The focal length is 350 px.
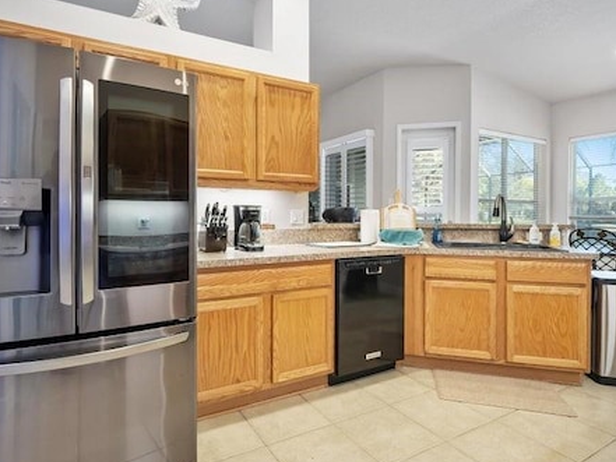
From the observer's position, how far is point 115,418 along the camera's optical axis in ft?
4.36

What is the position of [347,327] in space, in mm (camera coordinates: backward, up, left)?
(-2361, -628, -248)

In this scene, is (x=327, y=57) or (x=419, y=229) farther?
(x=327, y=57)

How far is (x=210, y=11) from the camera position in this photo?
9.51 feet

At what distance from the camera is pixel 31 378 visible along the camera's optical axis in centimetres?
117

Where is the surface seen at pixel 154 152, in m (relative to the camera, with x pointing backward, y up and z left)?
(-1.40, 0.32, 0.63)

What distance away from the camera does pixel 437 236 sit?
3.03 m

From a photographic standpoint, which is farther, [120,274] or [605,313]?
[605,313]

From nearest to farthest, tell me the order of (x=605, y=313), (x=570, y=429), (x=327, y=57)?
(x=570, y=429) < (x=605, y=313) < (x=327, y=57)

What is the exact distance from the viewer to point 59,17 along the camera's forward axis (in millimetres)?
2000

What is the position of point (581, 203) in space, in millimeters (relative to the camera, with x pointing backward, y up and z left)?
(-5772, 449, -4244)

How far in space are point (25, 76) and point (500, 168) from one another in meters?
5.57

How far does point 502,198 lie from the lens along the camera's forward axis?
9.86 ft

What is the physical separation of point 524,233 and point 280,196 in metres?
2.14

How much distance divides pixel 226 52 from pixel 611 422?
327 cm

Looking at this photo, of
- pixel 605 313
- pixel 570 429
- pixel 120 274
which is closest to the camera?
pixel 120 274

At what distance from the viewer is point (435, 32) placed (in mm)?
3864

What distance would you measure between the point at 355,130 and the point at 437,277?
330 centimetres

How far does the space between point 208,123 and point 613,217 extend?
6111 mm

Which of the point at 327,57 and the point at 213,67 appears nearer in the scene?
the point at 213,67

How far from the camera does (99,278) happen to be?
129 centimetres

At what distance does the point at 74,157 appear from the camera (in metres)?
1.21

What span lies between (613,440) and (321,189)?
185 inches
